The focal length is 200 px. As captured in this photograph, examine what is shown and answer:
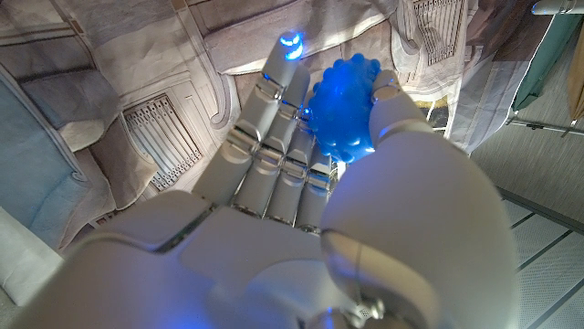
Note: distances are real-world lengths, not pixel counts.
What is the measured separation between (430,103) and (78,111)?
3.463 ft

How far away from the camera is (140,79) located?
413mm

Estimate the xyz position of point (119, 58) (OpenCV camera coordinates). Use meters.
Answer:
(-0.343, -0.204, 0.397)

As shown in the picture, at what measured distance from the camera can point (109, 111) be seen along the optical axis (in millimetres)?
434

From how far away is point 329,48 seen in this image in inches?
21.38

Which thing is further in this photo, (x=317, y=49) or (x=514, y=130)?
(x=514, y=130)

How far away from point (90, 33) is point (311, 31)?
1.476 feet

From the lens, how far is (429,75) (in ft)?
2.341

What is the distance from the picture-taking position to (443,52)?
0.697 meters

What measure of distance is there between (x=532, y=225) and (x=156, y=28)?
2330 mm

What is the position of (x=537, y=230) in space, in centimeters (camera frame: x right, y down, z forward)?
(169.3, 38.2, 143.2)

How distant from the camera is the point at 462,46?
71.3cm

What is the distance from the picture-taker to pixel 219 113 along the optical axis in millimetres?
523

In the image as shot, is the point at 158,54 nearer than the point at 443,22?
Yes

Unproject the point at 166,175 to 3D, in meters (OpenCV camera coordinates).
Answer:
(-0.322, 0.010, 0.509)

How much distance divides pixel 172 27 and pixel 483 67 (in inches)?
44.74

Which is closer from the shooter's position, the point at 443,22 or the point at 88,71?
the point at 88,71

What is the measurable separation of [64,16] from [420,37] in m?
0.877

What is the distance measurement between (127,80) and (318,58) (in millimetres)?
430

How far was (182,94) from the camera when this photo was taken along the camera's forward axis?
1.462ft

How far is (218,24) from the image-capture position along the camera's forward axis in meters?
0.427

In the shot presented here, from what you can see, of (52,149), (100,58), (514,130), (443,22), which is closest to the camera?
(100,58)

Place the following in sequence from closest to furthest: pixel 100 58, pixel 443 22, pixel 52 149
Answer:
pixel 100 58 → pixel 52 149 → pixel 443 22
